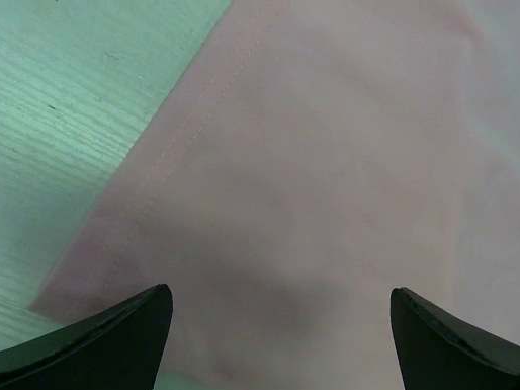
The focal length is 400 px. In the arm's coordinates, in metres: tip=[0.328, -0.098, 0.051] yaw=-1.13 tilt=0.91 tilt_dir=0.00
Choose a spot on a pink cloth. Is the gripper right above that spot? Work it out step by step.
Pink cloth: pixel (345, 151)
Going straight down, the gripper lands at: (248, 279)
Offset right in the image ≈ 0.048 m
Offset up in the image ≈ 0.060 m
Image right, in the arm's axes = (cos(yaw), sin(yaw)) = (cos(-1.13), sin(-1.13)) = (0.427, -0.904)
Image up, in the arm's axes = (-sin(yaw), cos(yaw)) = (0.904, 0.427)
Move = offset right * image right + offset up * image up = 0.048 * (0.427, -0.904) + 0.060 * (0.904, 0.427) = (0.075, -0.018) m
New position = tip + move = (0.328, -0.098) + (0.075, -0.018) = (0.403, -0.116) m
Distance to move = sqrt(0.075^2 + (-0.018)^2) = 0.077 m
Lined up (within 0.02 m)? 0.077 >= 0.02, so no
